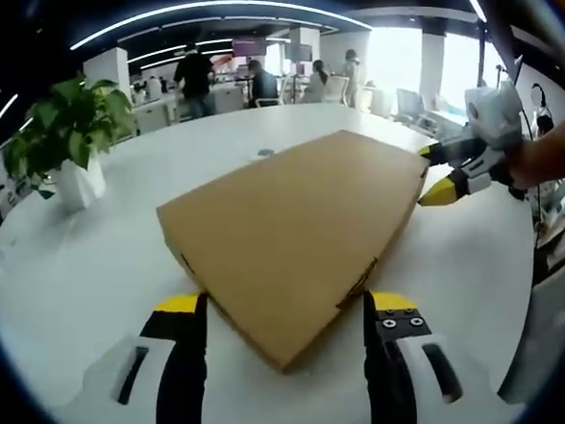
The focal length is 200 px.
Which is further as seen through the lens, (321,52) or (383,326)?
(321,52)

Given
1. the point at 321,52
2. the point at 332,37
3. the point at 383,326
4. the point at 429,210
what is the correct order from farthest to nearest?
1. the point at 321,52
2. the point at 332,37
3. the point at 429,210
4. the point at 383,326

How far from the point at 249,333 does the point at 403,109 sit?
116.44 inches

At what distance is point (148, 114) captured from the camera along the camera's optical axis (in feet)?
7.029

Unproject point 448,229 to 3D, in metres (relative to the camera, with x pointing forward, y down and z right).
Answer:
(0.244, 0.031, 0.265)

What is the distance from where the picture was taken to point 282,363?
0.224 feet

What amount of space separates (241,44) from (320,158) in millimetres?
3297

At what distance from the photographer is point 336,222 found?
133 mm

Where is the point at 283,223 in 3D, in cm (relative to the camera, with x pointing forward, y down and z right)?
(13.2, 0.7, 0.1)

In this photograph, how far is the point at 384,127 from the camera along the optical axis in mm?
675

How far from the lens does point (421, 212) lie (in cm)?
28.0

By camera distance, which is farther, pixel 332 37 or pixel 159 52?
pixel 332 37

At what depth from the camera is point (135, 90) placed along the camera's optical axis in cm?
364.2

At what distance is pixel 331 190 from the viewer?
161mm

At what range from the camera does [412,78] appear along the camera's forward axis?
326.2 cm

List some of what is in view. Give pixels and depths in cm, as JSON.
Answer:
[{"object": "shoe box", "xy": [293, 231], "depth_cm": 12.7}]

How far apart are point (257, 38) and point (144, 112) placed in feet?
6.751

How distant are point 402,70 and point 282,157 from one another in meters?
5.441
